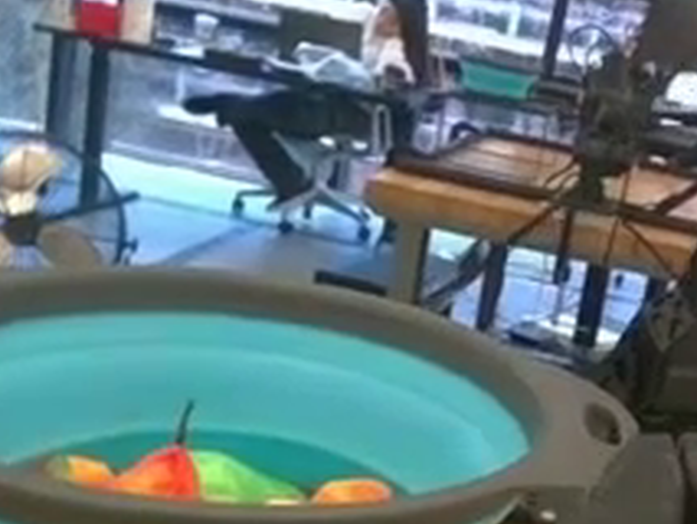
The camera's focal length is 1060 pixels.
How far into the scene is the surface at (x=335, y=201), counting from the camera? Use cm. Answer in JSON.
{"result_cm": 382.8}
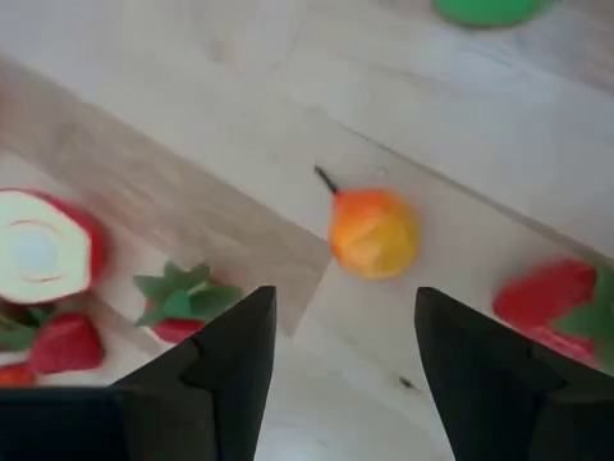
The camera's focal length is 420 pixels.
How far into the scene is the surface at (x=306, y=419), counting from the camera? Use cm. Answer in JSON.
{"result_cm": 18.2}
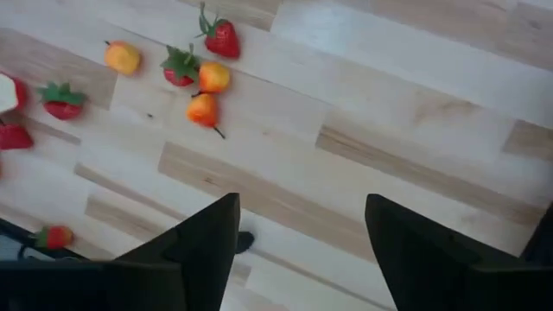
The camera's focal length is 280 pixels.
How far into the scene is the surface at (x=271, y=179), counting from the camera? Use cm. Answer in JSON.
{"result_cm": 29.2}
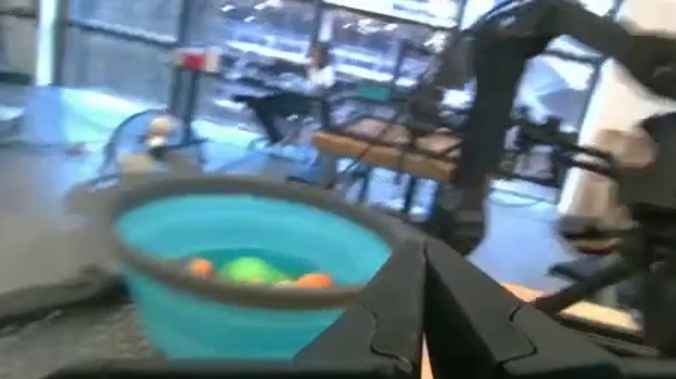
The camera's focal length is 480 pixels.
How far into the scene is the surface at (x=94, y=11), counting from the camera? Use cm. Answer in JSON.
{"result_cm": 435.1}
